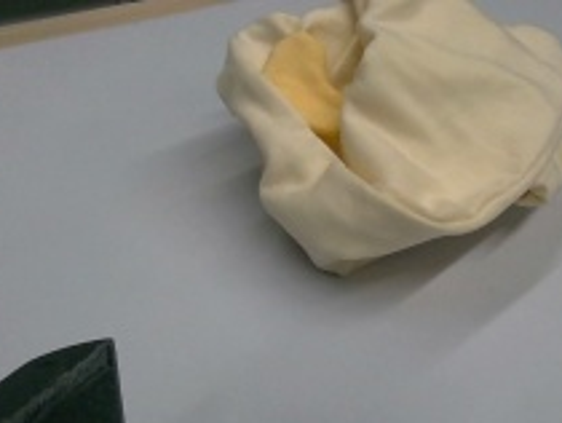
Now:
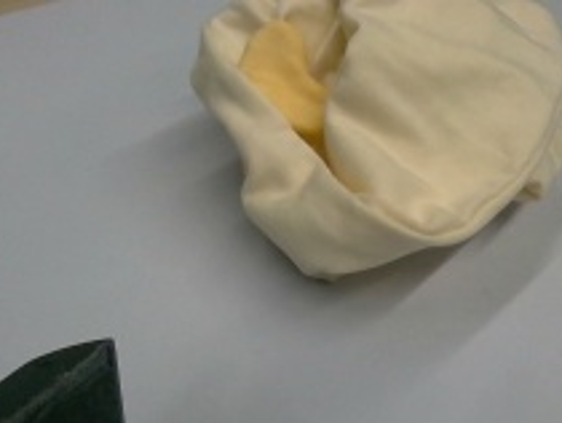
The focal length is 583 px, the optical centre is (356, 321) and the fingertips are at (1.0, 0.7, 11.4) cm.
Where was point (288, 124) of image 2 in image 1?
[306, 124]
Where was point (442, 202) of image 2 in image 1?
[451, 196]
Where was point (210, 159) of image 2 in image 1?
[231, 166]
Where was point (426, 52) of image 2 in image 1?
[438, 61]
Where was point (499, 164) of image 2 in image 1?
[505, 165]
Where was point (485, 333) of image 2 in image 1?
[492, 327]
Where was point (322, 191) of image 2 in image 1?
[336, 180]
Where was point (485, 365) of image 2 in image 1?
[491, 357]
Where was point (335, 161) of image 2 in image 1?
[350, 157]
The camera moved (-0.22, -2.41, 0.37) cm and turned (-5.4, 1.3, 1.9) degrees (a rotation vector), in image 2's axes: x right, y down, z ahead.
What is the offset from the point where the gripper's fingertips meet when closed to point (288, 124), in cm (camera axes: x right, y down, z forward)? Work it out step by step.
Match in image 1: (306, 124)
Lens distortion: small
With the camera's turn undone = (306, 124) rotated by (5.4, -1.3, -1.9) degrees = (283, 62)
Disparity in y = 62 - 124 = -62 px
Pixels from centre = 62 - 321 = -259 px
Depth = (focal length * move down - pixels from centre * move ahead) / disparity = (583 * (-2.41) - (-259) * 0.37) / (-62) = (-1405.03 - (-95.83)) / (-62) = -1309.2 / (-62) = 21.1 cm
Right of the camera = (x - centre x) * depth / focal length = (288 - 356) * 21.1 / 583 = -2.5 cm
Down from the camera = (y - centre y) * depth / focal length = (124 - 321) * 21.1 / 583 = -7.1 cm
From the fingertips = (right, down, depth) - fingertips = (-2.5, -7.1, 21.1) - (1.0, 0.7, 11.4) = (-3.5, -7.8, 9.7) cm
Between the fingers? no
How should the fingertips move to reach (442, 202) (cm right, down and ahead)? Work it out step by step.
Match in image 1: (451, 196)
Lens distortion: small
With the camera's turn undone = (451, 196) rotated by (5.4, -1.3, -1.9) degrees = (434, 135)
Disparity in y = 135 - 202 = -67 px
Pixels from centre = 135 - 321 = -186 px
Depth = (focal length * move down - pixels from centre * move ahead) / disparity = (583 * (-2.41) - (-186) * 0.37) / (-67) = (-1405.03 - (-68.82)) / (-67) = -1336.21 / (-67) = 19.9 cm
Right of the camera = (x - centre x) * depth / focal length = (442 - 356) * 19.9 / 583 = 2.9 cm
Down from the camera = (y - centre y) * depth / focal length = (202 - 321) * 19.9 / 583 = -4.1 cm
From the fingertips = (right, down, depth) - fingertips = (2.9, -4.1, 19.9) - (1.0, 0.7, 11.4) = (1.9, -4.8, 8.5) cm
Between the fingers? no
